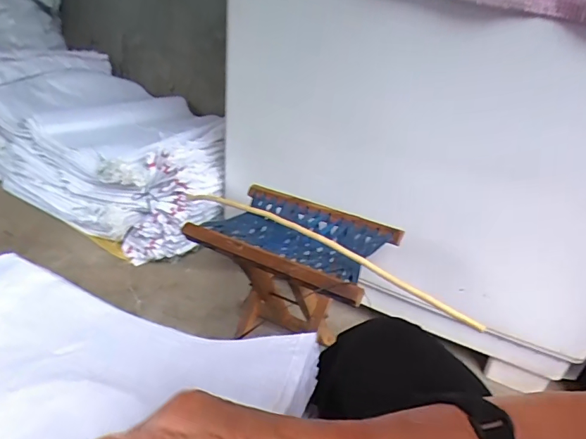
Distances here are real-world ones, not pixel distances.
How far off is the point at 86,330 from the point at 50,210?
0.943 m

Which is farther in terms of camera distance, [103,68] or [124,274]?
[103,68]

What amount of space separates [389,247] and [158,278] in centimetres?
57.4

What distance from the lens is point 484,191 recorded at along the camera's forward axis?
0.771 m

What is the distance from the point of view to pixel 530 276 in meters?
0.881

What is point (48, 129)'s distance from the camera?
1302 millimetres

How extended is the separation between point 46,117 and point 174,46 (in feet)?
1.464

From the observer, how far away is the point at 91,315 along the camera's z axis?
51.1 centimetres

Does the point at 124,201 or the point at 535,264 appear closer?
the point at 535,264

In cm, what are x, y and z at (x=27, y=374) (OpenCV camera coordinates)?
(-25.4, 14.9, 43.2)

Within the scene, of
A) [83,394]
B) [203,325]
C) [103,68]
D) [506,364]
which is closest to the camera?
[83,394]

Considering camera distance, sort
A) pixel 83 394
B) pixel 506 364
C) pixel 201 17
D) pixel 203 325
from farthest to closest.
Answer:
pixel 201 17 → pixel 203 325 → pixel 506 364 → pixel 83 394

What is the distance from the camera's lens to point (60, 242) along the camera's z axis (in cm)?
120.2

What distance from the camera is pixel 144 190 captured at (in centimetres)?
104.6

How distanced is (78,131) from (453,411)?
1.305m

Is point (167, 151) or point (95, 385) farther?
point (167, 151)

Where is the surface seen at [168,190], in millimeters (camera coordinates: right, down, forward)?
(-281, -66, 1020)

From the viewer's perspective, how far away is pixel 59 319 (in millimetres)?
501

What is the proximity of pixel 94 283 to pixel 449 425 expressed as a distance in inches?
39.57

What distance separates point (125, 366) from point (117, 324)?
0.067 m

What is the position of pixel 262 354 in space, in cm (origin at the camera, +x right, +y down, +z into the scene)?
(-2.9, 12.9, 43.1)

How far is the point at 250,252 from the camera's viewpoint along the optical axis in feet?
2.241

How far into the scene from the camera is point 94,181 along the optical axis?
3.767 feet
